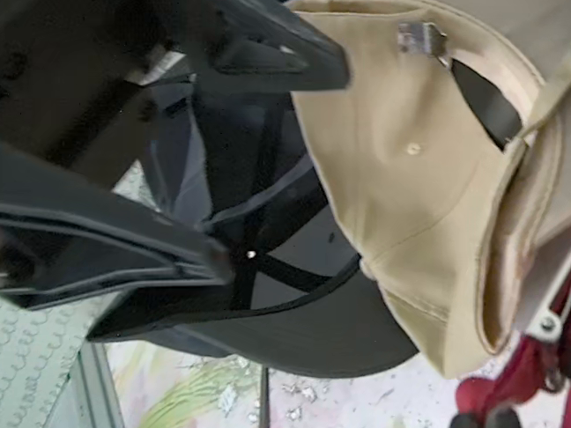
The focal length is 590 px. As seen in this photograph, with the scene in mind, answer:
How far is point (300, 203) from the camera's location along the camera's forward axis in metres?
0.50

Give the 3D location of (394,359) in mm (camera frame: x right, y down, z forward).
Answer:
(58, 69, 317)

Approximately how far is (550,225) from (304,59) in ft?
0.37

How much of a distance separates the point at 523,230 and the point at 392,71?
0.473 ft

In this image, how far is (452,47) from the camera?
0.31 metres

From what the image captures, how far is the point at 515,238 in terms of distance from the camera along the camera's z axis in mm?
223

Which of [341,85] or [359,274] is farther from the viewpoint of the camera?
[359,274]

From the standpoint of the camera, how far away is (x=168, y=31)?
0.758 feet

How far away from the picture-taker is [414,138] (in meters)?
0.36

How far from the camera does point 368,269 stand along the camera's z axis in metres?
0.34

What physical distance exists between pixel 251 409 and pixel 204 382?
92mm

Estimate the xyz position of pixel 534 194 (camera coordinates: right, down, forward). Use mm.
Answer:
(101, -6, 230)

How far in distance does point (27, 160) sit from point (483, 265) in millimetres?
148

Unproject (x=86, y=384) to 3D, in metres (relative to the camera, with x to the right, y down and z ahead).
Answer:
(-0.219, 0.182, 0.872)

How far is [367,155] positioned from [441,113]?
0.06 metres

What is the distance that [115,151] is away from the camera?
230 millimetres

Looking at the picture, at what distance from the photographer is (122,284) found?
19.3 centimetres

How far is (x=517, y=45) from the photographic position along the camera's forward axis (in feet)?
0.94

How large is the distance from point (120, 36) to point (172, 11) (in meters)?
0.02
